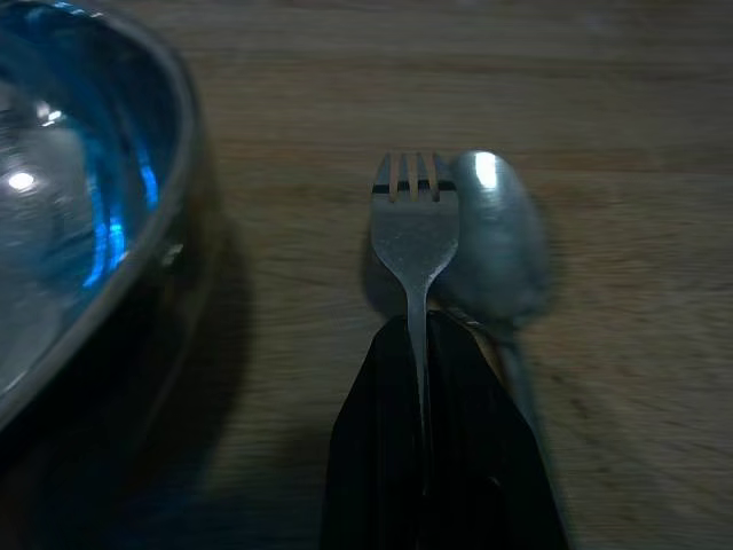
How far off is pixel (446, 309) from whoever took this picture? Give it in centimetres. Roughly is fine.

Approximately 12 cm

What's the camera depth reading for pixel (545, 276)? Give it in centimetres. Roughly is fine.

Approximately 13 cm

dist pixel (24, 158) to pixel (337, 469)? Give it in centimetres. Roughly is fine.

Approximately 13 cm

